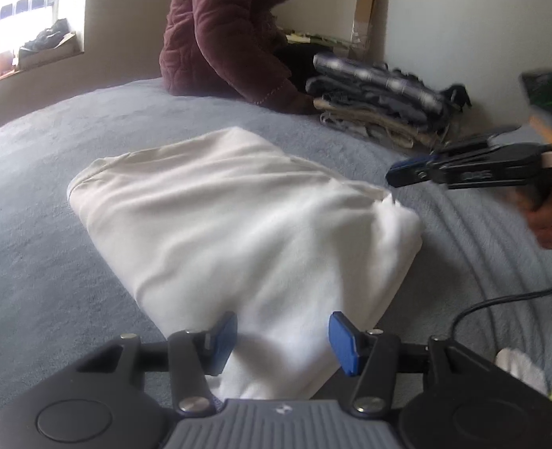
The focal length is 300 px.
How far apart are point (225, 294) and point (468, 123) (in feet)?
5.166

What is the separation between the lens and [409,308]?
0.230m

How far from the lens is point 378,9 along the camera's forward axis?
124.2 centimetres

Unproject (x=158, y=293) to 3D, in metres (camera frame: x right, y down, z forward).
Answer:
(-0.073, 0.042, 0.168)

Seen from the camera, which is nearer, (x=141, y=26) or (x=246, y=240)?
(x=246, y=240)

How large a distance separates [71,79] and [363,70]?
1485 millimetres

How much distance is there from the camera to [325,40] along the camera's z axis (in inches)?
52.55

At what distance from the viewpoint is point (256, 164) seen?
10.08 inches

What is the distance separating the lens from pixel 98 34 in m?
1.105

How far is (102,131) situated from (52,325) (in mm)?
437

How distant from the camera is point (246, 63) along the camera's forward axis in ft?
1.949

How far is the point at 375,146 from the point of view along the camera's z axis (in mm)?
533

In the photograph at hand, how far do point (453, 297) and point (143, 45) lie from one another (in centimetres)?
176.3

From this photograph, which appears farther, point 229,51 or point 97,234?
point 229,51

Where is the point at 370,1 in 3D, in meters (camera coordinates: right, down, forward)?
(0.501, -1.253, 1.218)

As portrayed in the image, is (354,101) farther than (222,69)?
No

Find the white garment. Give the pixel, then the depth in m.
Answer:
[241, 223], 0.205 m

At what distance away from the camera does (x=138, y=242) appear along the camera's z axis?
0.625 ft
